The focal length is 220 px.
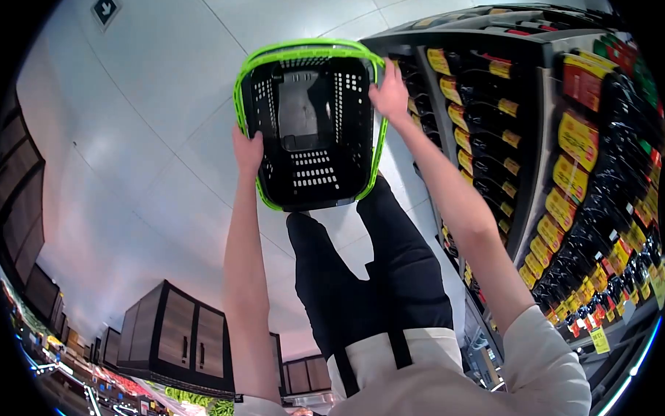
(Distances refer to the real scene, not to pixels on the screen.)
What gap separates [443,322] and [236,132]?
2.096 ft

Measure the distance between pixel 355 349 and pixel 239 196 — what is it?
0.395 m

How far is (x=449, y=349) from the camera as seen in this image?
363 millimetres

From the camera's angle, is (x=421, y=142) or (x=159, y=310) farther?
(x=159, y=310)

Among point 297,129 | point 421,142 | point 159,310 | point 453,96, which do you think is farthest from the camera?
point 159,310

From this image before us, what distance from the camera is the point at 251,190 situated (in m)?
0.393

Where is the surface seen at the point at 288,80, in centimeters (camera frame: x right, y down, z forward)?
(-19.1, -54.9, 84.6)

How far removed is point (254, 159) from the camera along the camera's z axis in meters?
0.418

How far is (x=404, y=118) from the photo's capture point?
0.361 m

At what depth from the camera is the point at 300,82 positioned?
863 mm

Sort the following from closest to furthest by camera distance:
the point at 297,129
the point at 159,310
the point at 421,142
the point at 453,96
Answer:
the point at 421,142
the point at 453,96
the point at 297,129
the point at 159,310

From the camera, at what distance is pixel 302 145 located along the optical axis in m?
0.997

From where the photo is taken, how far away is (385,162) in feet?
4.122

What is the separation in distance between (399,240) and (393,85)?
36.5cm

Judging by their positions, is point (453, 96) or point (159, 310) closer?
point (453, 96)

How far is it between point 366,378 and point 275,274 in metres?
2.011

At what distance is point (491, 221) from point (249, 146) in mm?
456

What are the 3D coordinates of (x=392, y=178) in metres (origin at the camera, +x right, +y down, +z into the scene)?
(0.361, -0.181, 1.315)

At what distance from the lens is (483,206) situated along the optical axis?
0.272 meters

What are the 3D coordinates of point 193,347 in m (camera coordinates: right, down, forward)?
(-1.244, 1.243, 1.410)

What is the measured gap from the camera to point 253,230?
36.1 cm

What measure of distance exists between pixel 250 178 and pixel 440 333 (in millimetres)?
515
